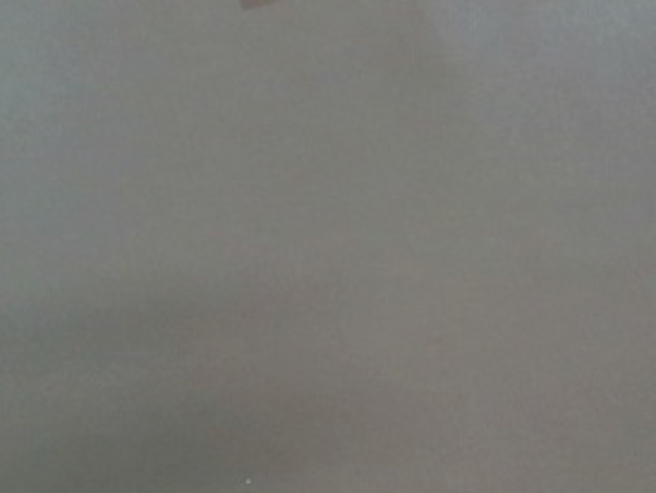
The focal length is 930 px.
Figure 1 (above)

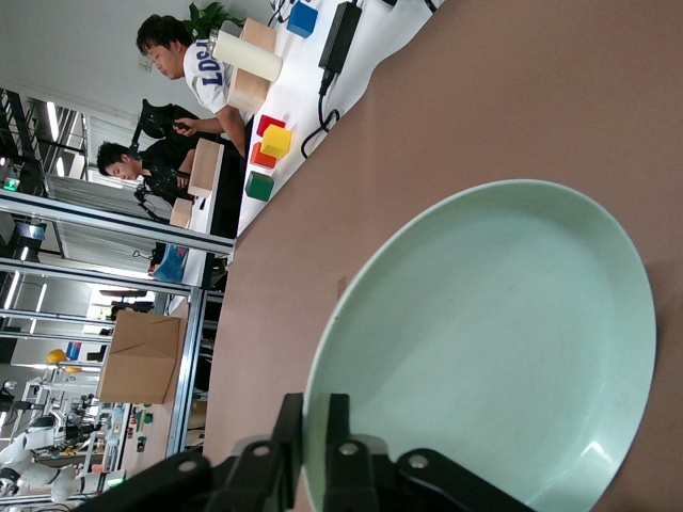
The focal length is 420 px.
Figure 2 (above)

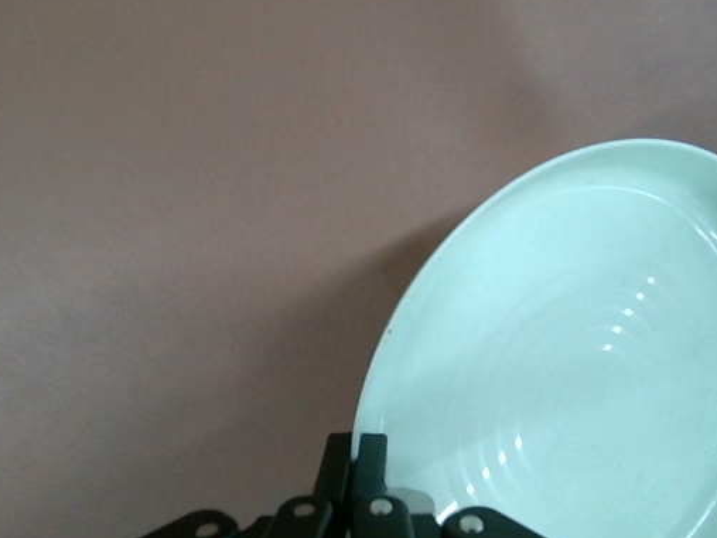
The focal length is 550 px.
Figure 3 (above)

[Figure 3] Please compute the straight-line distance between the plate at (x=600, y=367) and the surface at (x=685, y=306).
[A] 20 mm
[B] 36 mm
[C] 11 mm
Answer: B
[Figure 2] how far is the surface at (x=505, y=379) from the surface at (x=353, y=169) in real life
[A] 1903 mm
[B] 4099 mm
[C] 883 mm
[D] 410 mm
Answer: D
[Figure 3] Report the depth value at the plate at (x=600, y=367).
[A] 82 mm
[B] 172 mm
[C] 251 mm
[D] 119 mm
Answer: B
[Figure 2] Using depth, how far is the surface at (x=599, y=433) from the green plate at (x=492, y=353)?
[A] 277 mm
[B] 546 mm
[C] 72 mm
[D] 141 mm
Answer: C
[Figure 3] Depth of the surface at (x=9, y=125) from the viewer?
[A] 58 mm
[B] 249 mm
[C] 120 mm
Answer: B
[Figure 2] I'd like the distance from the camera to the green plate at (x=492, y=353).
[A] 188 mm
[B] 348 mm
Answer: A
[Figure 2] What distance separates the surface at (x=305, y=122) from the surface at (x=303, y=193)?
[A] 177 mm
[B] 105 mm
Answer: A
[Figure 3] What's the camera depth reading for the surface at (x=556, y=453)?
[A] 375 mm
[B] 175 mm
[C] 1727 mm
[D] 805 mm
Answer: B
